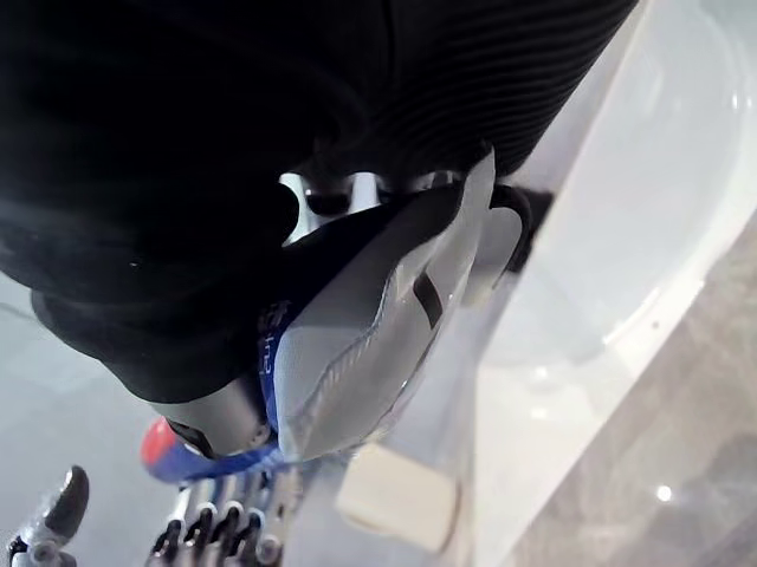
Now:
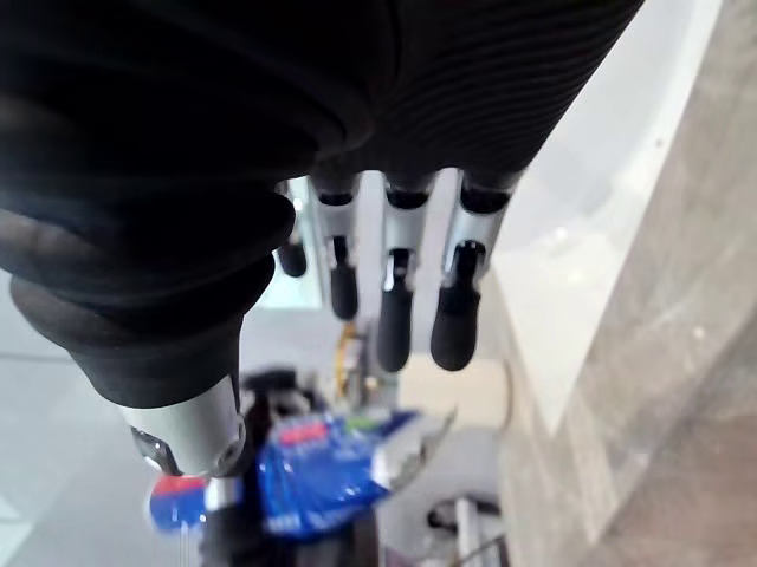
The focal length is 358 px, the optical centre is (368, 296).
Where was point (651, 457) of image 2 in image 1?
out of view
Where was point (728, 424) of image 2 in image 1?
out of view
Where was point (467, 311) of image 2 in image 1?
moved
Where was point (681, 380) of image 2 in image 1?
out of view
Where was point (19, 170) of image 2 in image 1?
on the gripper
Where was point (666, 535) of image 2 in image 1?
out of view
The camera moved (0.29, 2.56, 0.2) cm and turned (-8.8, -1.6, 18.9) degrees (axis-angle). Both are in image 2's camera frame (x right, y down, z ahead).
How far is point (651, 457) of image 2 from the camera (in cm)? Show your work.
In image 1: out of view, so can't triangulate
Depth by eye ≈ 17.6 cm
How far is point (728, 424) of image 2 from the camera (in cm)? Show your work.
In image 1: out of view, so can't triangulate
Depth by eye ≈ 15.5 cm
